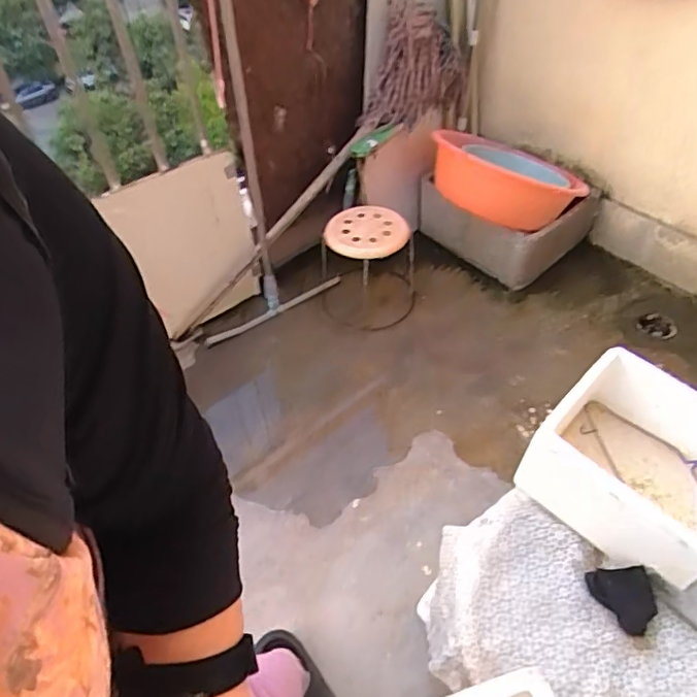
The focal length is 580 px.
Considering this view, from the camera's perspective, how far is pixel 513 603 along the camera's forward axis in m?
1.010

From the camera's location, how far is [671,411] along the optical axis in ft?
3.521

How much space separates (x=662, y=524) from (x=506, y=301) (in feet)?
2.959

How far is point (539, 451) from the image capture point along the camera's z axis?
1.004m

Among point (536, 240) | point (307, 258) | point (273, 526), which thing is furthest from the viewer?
point (307, 258)

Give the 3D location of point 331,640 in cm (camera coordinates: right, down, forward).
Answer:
(-3.4, 58.8, 115.8)

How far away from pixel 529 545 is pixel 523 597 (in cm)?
9.3

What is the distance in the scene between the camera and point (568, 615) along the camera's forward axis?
0.994m

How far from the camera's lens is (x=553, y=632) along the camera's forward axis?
38.36 inches

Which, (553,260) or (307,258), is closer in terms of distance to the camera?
(553,260)

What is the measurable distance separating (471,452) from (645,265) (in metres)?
0.821

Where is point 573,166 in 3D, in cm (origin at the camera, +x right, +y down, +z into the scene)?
(65.1, -52.6, 166.5)

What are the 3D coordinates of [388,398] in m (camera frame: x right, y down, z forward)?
(0.124, 0.156, 1.792)

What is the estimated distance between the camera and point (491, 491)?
133.7 centimetres

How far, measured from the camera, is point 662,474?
3.604 ft

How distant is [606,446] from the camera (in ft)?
3.769

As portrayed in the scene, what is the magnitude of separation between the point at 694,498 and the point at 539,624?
0.360 metres

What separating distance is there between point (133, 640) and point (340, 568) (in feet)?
3.216

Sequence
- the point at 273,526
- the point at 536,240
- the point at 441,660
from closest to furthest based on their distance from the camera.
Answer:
the point at 441,660, the point at 273,526, the point at 536,240

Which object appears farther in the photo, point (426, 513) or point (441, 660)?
point (426, 513)

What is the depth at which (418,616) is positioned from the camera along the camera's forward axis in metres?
1.150

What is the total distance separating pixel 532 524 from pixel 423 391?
71.1cm
